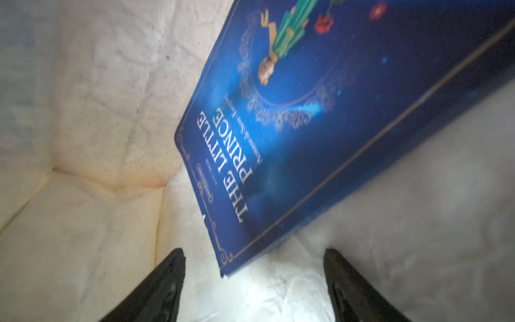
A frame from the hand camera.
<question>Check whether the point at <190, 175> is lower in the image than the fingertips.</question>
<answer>no</answer>
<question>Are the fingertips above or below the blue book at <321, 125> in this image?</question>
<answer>below</answer>
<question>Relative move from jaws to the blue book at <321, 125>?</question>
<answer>3 cm right, 6 cm up and 2 cm forward</answer>
